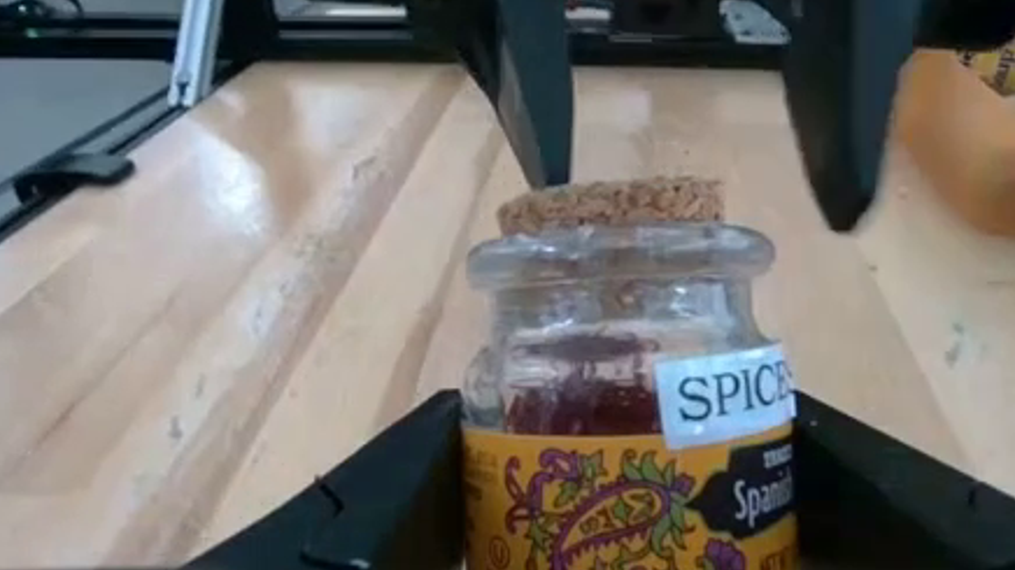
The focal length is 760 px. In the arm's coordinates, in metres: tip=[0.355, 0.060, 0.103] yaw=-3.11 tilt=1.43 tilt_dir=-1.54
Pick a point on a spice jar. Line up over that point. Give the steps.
Spice jar: at (627, 459)
Going straight down, the gripper lands at: (617, 417)
Offset right in the picture ≈ -0.002 m
Offset up in the picture ≈ -0.026 m
Picture right, in the arm's axes = (cos(yaw), sin(yaw)) = (cos(-3.11), sin(-3.11)) = (-1.000, -0.032)
Picture up, in the arm's axes = (-sin(yaw), cos(yaw)) = (0.032, -1.000)
Move = offset right * picture right + offset up * picture up = -0.002 * (-1.000, -0.032) + (-0.026) * (0.032, -1.000) = (0.001, 0.026) m
Goal = tip + move = (0.355, 0.060) + (0.001, 0.026) = (0.356, 0.086) m
Length of the move = sqrt(0.001^2 + 0.026^2) = 0.026 m
Lined up before moving (within 0.02 m)? 0.026 >= 0.02, so no
